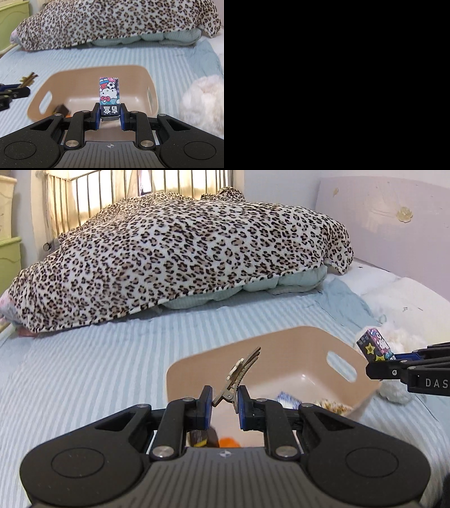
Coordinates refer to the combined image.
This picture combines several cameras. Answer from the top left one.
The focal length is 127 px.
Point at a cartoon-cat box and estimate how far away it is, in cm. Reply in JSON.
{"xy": [109, 92], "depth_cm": 13.4}
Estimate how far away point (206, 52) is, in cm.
51.1
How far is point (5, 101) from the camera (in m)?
0.119
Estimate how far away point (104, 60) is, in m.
0.626
